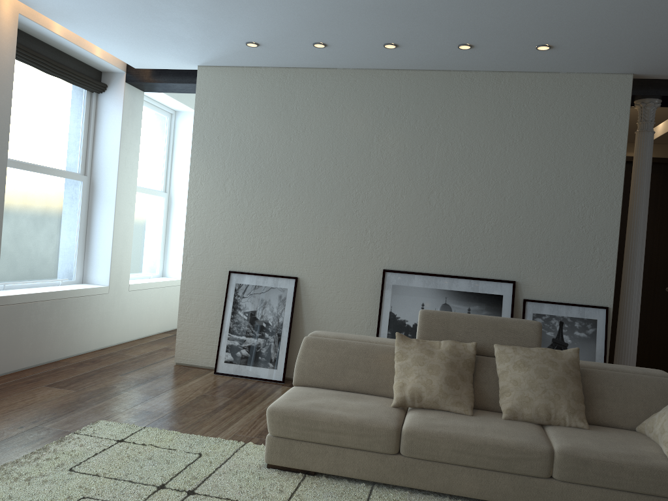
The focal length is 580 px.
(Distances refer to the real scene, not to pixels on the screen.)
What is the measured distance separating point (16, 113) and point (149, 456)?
361 centimetres

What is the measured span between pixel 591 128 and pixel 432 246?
1.70 m

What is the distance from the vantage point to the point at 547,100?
5095mm

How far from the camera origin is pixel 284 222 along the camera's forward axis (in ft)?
18.3

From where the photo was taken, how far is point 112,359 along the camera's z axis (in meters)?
5.77

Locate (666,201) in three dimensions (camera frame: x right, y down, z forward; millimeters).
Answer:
(4390, -651, 7641)

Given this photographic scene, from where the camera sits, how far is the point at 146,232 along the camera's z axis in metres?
7.58

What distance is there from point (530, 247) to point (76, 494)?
13.0 ft

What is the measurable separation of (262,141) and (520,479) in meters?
3.84

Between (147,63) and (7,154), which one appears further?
(147,63)

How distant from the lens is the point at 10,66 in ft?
15.4

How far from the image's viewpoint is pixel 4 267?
5.24 meters

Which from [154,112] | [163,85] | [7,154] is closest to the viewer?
[7,154]

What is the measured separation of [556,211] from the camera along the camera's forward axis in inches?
200

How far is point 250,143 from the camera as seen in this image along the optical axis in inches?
223

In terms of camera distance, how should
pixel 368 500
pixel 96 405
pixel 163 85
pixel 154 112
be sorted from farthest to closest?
pixel 154 112 → pixel 163 85 → pixel 96 405 → pixel 368 500

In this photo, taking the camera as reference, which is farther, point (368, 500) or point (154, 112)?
point (154, 112)

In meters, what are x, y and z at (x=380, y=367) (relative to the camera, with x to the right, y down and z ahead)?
(0.30, 0.76, 3.74)

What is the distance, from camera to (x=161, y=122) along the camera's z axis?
779 centimetres

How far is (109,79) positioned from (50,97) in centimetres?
78

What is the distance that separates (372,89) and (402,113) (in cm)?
36

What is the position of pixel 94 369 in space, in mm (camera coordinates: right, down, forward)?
(-2201, 1096, 5327)

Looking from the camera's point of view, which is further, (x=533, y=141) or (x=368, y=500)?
(x=533, y=141)
